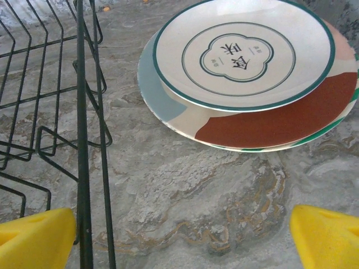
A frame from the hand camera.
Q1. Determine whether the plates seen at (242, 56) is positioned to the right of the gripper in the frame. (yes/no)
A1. Yes

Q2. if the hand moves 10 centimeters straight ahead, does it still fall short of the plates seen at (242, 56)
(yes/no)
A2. Yes

